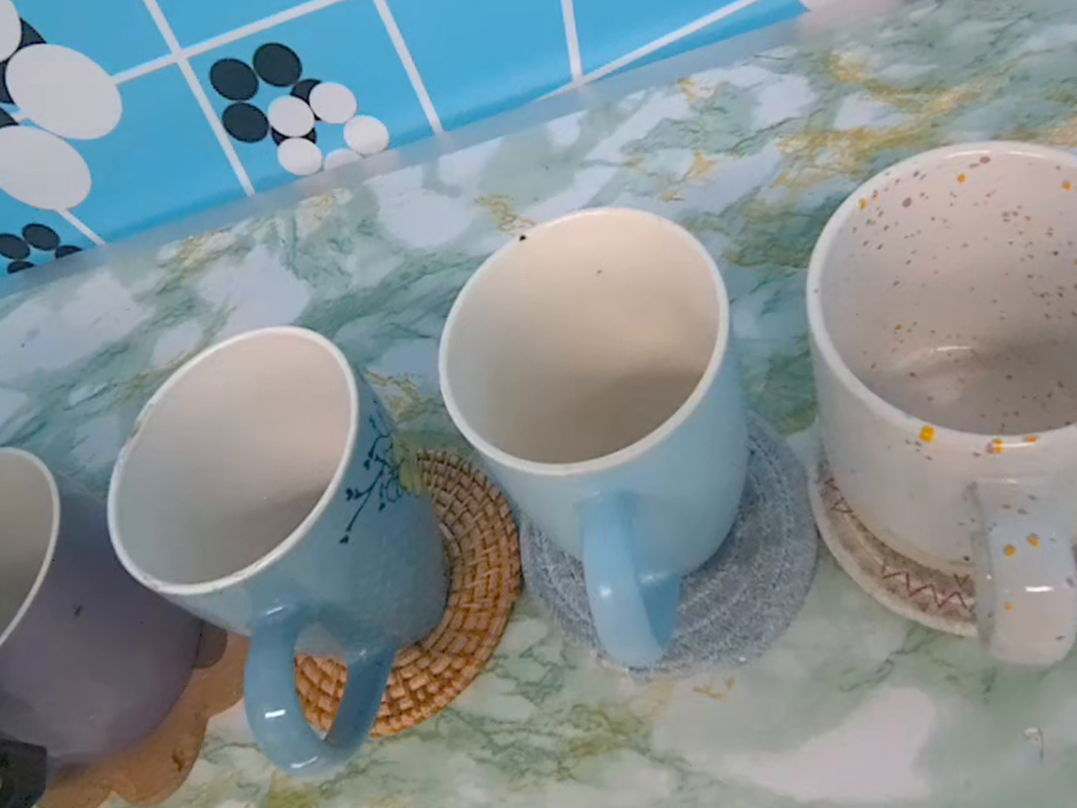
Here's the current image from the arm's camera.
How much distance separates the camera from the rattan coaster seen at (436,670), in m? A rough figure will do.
0.33 meters.
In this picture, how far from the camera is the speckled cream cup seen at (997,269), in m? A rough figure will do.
0.29 meters.
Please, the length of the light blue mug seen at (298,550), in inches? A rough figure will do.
5 inches.
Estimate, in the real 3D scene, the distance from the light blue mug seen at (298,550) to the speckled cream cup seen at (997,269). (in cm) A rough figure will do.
22 centimeters.
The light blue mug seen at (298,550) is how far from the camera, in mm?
251 millimeters.
